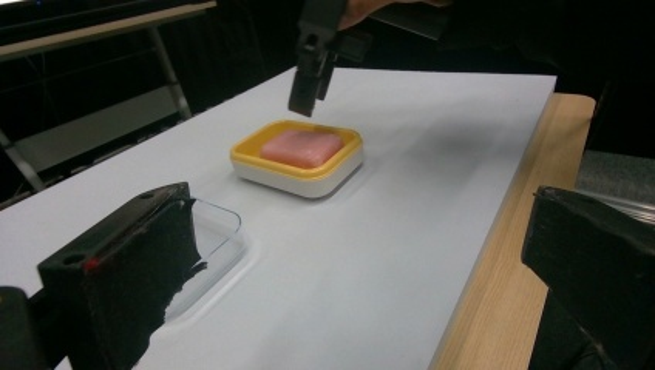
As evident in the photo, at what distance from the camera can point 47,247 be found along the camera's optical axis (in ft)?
1.076

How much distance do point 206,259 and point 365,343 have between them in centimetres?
14.9

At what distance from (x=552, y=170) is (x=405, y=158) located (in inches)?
5.48

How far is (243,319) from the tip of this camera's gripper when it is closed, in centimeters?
15.7

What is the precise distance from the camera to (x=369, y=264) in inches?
9.90

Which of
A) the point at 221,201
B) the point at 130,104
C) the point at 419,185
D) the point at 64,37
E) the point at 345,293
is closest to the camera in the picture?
the point at 345,293

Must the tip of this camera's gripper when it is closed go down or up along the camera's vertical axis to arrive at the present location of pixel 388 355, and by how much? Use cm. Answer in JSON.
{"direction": "down", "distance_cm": 9.1}

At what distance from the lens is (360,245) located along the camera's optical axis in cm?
26.9

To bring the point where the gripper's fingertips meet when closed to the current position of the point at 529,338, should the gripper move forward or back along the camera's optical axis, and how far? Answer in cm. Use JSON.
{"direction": "forward", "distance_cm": 7.8}

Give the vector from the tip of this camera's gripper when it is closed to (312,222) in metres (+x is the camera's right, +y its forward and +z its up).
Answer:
(-0.023, 0.188, -0.026)

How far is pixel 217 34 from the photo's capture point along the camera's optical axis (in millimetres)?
1995

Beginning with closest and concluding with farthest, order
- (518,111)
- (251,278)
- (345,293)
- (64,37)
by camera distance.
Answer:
1. (345,293)
2. (251,278)
3. (518,111)
4. (64,37)

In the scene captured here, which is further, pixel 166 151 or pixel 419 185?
pixel 166 151

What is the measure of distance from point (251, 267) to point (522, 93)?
434 millimetres

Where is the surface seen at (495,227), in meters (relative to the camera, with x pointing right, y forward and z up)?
(0.134, 0.268, -0.034)

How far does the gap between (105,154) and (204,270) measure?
88.92 inches

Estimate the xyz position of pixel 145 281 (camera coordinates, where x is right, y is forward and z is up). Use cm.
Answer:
(-3.9, 7.1, -2.0)

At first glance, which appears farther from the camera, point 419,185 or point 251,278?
point 419,185

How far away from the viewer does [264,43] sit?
171.5 centimetres

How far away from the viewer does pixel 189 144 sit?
0.488 metres

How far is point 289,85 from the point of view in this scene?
650mm

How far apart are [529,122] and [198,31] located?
206.6 centimetres

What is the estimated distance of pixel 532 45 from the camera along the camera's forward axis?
0.937 feet

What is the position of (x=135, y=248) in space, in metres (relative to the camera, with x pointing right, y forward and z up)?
(-0.039, 0.067, -0.013)

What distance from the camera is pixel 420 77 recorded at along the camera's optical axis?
57.3 centimetres

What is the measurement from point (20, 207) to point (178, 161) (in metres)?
0.190
